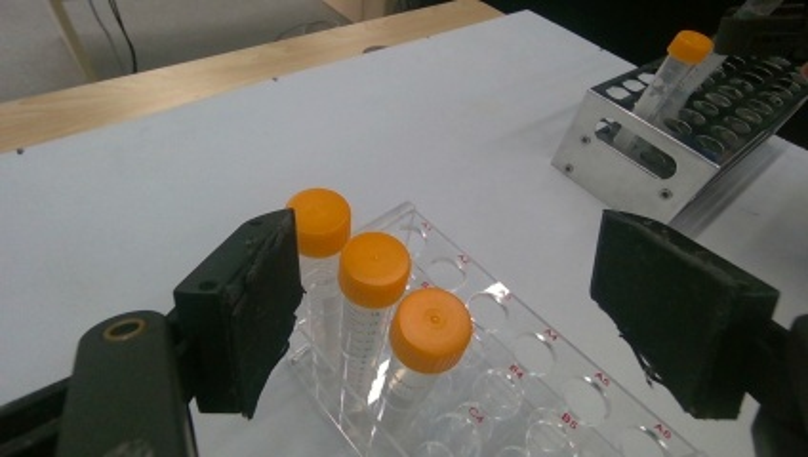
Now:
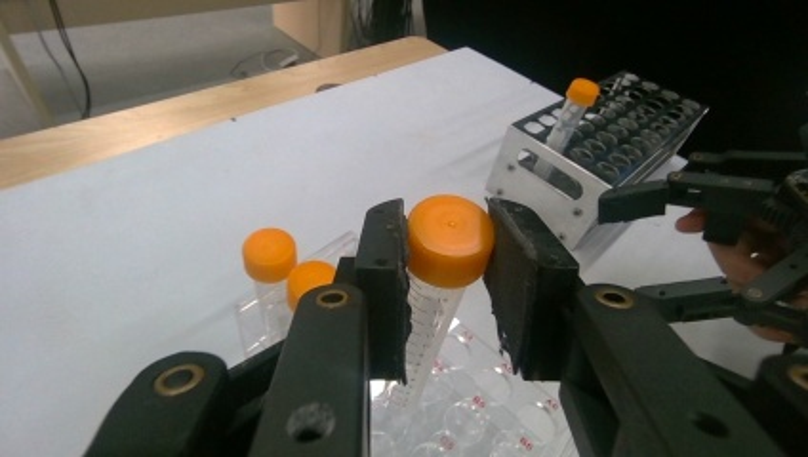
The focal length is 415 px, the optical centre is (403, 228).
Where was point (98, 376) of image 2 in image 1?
hidden
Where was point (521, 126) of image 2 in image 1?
[602, 91]
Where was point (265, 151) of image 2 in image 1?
[308, 114]
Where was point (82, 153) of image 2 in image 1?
[118, 110]
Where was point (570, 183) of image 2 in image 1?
[658, 160]
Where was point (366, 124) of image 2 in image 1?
[418, 89]
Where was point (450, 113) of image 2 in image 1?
[510, 80]
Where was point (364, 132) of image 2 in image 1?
[416, 97]
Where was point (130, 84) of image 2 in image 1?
[175, 54]
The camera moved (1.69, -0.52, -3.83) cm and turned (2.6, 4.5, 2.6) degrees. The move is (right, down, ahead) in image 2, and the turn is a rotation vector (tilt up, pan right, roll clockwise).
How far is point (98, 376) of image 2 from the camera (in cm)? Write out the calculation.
Match in image 1: hidden, so can't triangulate
Estimated depth ≈ 23.4 cm
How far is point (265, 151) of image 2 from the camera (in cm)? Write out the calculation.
Match in image 1: (308, 114)
Lens distortion: small
With the camera's turn undone = (308, 114) rotated by (-2.6, -4.5, -2.6) degrees = (270, 137)
Parallax in y = 137 − 151 = -14 px
Pixels from centre = 137 − 228 = -91 px
Depth = (focal length × move down − pixels from centre × move ahead) ÷ parallax = (415 × (-0.52) − (-91) × (-3.83)) ÷ (-14) = (-215.8 − 348.53) ÷ (-14) = -564.33 ÷ (-14) = 40.3 cm
